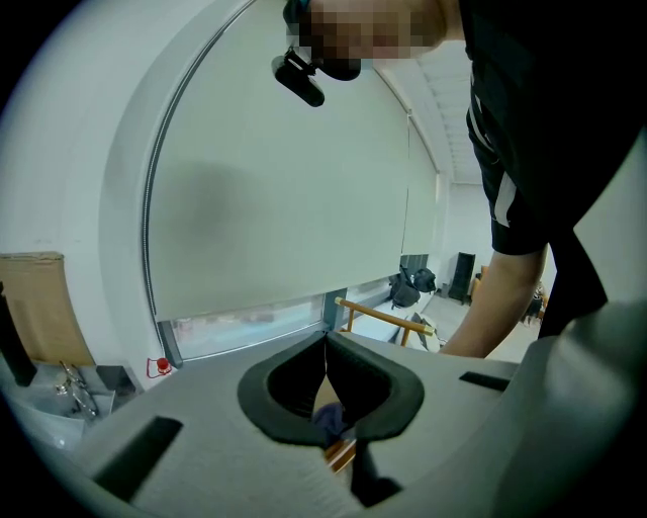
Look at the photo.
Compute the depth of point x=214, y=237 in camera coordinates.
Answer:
roughly 41 cm
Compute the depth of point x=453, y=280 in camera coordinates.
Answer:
roughly 270 cm
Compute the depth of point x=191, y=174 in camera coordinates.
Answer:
roughly 33 cm
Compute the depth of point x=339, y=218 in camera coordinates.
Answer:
roughly 75 cm
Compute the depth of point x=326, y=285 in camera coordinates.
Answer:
roughly 76 cm
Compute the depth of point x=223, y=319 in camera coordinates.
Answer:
roughly 83 cm
